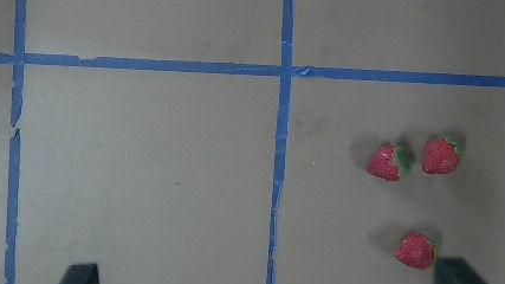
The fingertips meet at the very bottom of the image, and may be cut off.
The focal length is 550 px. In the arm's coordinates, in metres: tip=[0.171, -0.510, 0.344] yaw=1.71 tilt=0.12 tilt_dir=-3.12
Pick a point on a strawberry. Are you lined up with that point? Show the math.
Strawberry: at (389, 163)
Spot straight below the gripper: (234, 147)
Error right in the picture: about 0.132 m
Error up in the picture: about -0.014 m
Picture right, in the arm's axes = (cos(yaw), sin(yaw)) = (cos(1.71), sin(1.71)) = (-0.139, 0.990)
Picture up, in the arm's axes = (-sin(yaw), cos(yaw)) = (-0.990, -0.139)
Move = error right * picture right + error up * picture up = 0.132 * (-0.139, 0.990) + (-0.014) * (-0.990, -0.139) = (-0.004, 0.133) m
New position = tip + move = (0.171, -0.510) + (-0.004, 0.133) = (0.167, -0.377) m
Length of the move = sqrt((-0.004)^2 + 0.133^2) = 0.133 m
Lined up (within 0.02 m)? 0.133 >= 0.02, so no
